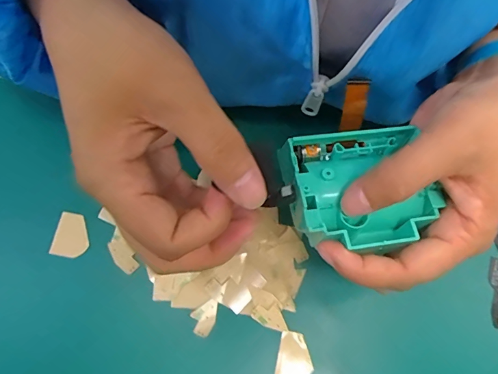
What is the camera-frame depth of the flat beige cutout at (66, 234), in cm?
26.7
